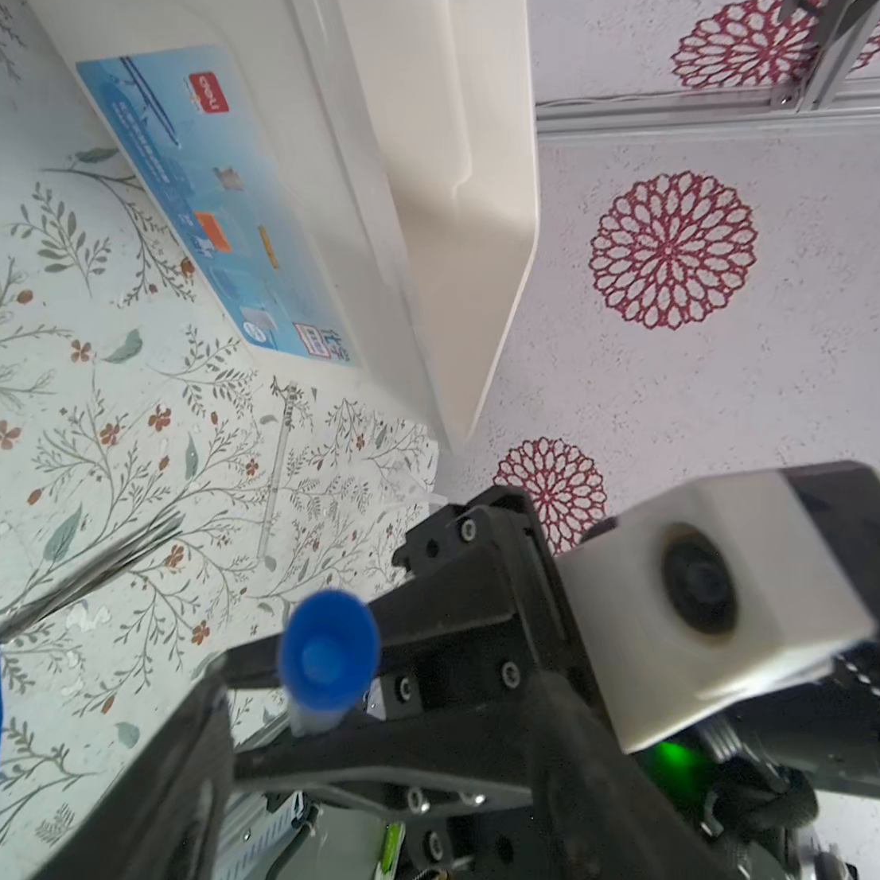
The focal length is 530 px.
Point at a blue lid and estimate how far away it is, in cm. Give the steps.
Pixel: (328, 651)
Endpoints: (281, 641), (378, 660)
Size in the image = sqrt((378 - 281)^2 + (660 - 641)^2) = 99 px
Physical size: about 1.5 cm
Depth = focal length * physical size / size in the image = 530 * 1.5 / 99 = 8.0 cm
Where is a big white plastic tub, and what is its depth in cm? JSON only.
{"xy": [306, 64], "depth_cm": 18.7}
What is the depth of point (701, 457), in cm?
73.3
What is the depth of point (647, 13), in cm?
59.7
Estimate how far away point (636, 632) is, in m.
0.127
